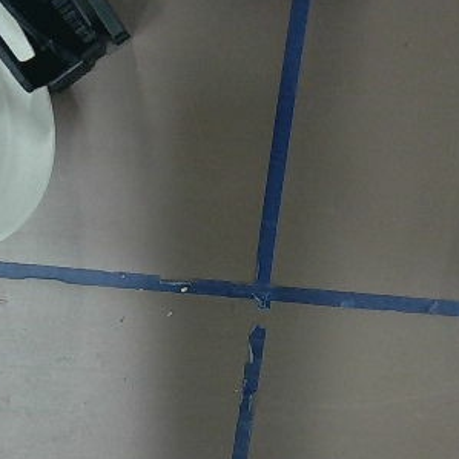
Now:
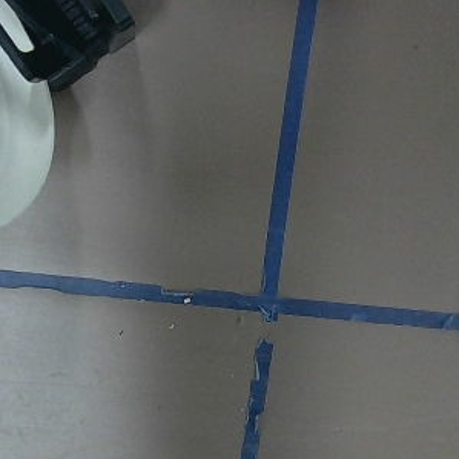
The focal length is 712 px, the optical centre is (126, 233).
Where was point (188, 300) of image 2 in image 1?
[185, 289]
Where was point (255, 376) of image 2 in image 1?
[249, 360]
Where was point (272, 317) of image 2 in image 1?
[265, 304]
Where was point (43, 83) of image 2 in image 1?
[43, 89]
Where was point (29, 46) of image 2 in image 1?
[29, 53]
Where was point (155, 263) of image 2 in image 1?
[154, 254]
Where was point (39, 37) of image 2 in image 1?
[38, 43]
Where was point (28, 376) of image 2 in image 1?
[34, 361]
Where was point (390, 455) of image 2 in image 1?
[377, 430]
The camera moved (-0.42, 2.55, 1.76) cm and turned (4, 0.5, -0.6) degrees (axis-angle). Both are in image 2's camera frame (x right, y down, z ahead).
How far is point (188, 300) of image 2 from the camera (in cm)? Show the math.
In image 1: (185, 289)
Lens distortion: small
With the camera's turn undone = (185, 289) rotated by (-4, -0.5, 0.6) degrees = (178, 340)
Disparity in y = 340 - 300 = 40 px
Pixels from centre = 340 - 233 = 107 px
Depth = (focal length · move down - pixels from centre · move ahead) / disparity = (712 · 2.55 - 107 · 1.76) / 40 = (1815.6 - 188.32) / 40 = 1627.28 / 40 = 40.7 cm
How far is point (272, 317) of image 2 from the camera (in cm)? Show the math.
In image 1: (265, 304)
Lens distortion: small
With the camera's turn undone = (265, 304) rotated by (-4, -0.5, 0.6) degrees = (259, 356)
Disparity in y = 356 - 317 = 39 px
Pixels from centre = 356 - 233 = 123 px
Depth = (focal length · move down - pixels from centre · move ahead) / disparity = (712 · 2.55 - 123 · 1.76) / 39 = (1815.6 - 216.48) / 39 = 1599.12 / 39 = 41.0 cm
